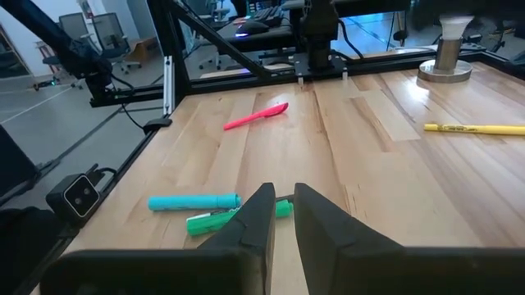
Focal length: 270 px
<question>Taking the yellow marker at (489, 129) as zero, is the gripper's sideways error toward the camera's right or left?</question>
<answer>left</answer>
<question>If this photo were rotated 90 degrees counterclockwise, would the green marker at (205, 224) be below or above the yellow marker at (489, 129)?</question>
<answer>below</answer>
